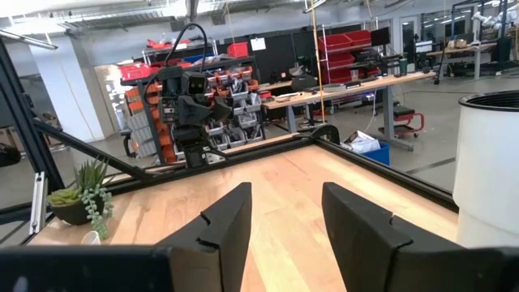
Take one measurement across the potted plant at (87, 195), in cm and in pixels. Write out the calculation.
True size ~ 14.0 cm
Opposite edges: (74, 224), (103, 162)
Apparent size = sqrt((103 - 74)**2 + (224 - 162)**2) = 68 px
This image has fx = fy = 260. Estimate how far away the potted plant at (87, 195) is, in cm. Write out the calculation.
Depth = focal length * true size / apparent size = 260 * 14.0 / 68 = 53.5 cm
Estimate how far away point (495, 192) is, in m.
0.20
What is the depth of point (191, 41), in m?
3.70
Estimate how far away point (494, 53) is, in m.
5.06
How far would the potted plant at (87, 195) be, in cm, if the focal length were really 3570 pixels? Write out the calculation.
Depth = focal length * true size / apparent size = 3570 * 14.0 / 68 = 735.0 cm
